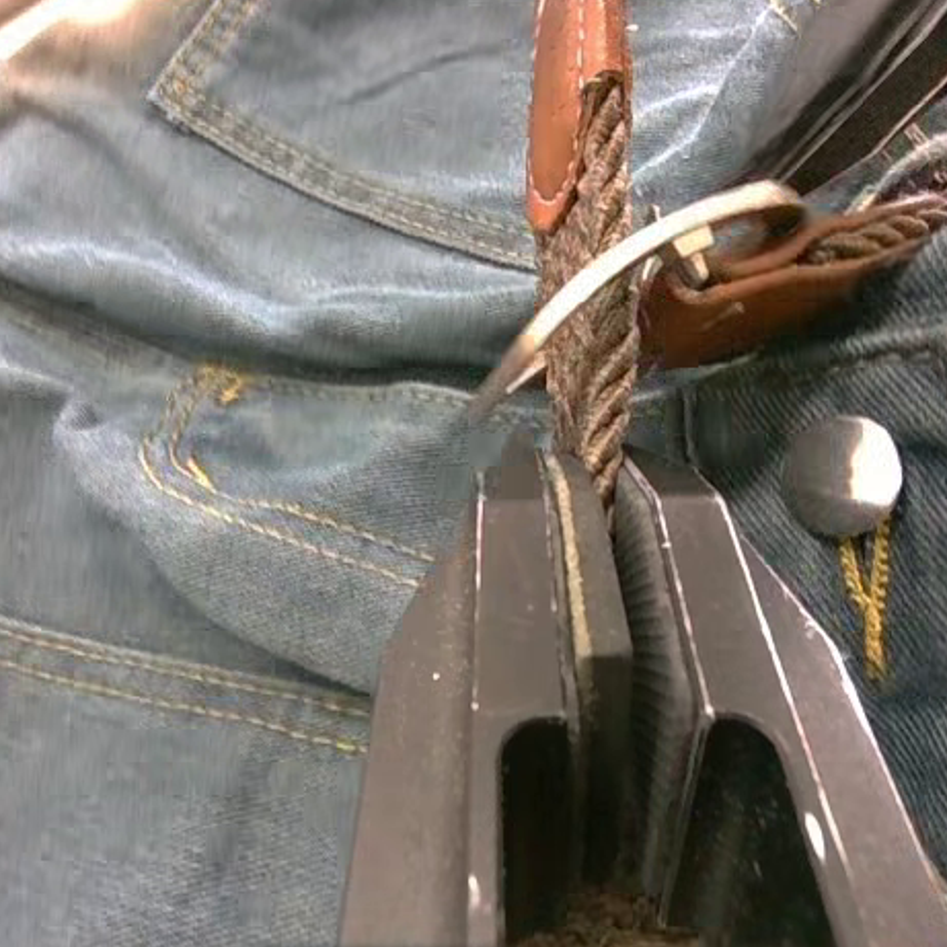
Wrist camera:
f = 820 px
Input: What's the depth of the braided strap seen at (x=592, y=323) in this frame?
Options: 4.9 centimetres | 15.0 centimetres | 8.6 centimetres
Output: 8.6 centimetres
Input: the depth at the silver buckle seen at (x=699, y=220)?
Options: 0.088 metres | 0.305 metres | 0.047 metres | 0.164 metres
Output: 0.088 metres
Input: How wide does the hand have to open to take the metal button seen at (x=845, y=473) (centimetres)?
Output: 1.4 centimetres
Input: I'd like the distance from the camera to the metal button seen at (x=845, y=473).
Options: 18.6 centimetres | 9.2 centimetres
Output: 9.2 centimetres
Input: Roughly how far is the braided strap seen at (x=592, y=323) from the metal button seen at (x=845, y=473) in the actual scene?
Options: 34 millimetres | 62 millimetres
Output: 34 millimetres
